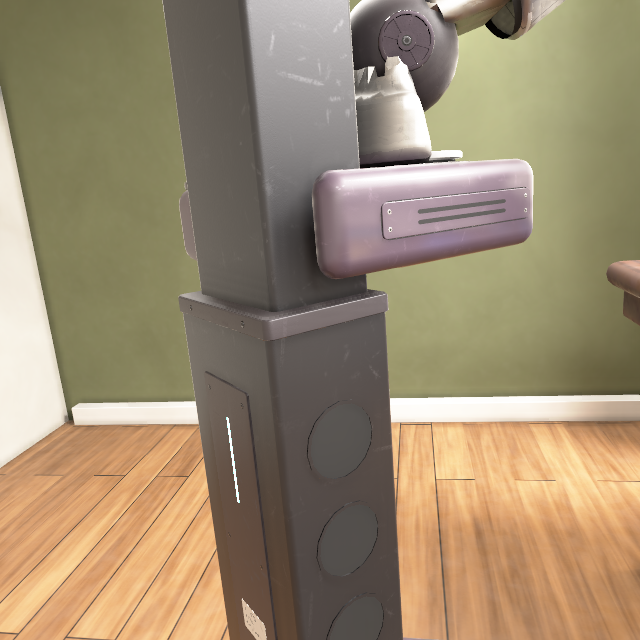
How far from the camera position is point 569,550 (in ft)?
4.822

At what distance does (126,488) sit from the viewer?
199.2 centimetres

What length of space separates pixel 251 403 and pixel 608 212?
2051mm

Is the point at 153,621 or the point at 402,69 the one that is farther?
the point at 153,621

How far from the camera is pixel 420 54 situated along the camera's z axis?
0.471m

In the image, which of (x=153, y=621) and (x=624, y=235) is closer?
(x=153, y=621)

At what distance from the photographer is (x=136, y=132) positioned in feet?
7.495

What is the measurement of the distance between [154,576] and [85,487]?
66.9 centimetres

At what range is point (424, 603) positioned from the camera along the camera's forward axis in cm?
132.8

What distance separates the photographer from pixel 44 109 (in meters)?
2.326

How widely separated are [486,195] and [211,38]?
25.0 centimetres

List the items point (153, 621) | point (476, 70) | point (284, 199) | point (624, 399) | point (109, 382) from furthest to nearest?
point (109, 382) → point (624, 399) → point (476, 70) → point (153, 621) → point (284, 199)

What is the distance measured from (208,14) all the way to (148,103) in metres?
2.070

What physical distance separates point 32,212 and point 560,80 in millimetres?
2259

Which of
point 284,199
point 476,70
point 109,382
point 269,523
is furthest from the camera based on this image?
point 109,382

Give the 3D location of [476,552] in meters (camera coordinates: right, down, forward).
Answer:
(0.430, 0.639, 1.493)

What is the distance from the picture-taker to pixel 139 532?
5.630 ft

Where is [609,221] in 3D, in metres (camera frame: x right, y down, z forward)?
(1.103, -0.375, 2.068)

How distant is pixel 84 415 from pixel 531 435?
2011mm

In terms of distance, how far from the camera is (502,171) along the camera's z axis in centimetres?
47.3

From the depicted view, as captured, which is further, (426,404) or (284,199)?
(426,404)

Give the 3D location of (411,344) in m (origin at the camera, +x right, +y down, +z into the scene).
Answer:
(0.389, 0.104, 2.311)

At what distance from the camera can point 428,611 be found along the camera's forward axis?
1302mm
